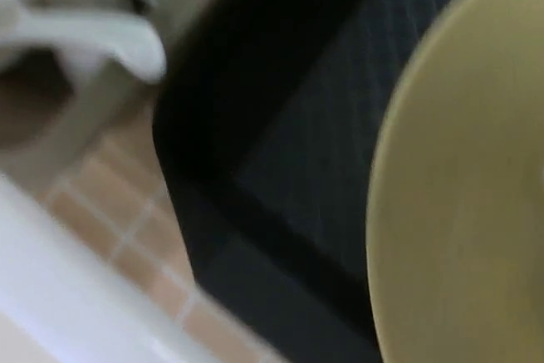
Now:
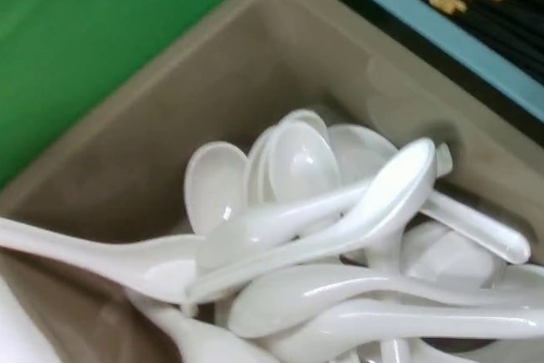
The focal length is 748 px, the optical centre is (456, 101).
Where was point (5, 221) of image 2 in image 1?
out of view
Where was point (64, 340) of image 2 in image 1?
out of view
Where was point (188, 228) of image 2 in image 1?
out of view
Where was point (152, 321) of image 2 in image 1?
out of view
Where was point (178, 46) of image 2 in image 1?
out of view
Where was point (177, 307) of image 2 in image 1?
out of view
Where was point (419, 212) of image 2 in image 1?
out of view
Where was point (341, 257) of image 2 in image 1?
out of view
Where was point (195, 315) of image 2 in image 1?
out of view
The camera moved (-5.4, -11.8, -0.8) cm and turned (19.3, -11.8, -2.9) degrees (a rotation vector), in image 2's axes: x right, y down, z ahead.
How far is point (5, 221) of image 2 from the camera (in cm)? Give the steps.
Same point in image 1: out of view, so can't triangulate
Estimated depth ~ 37.9 cm
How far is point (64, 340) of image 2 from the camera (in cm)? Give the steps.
Same point in image 1: out of view, so can't triangulate
Estimated depth ~ 35.7 cm
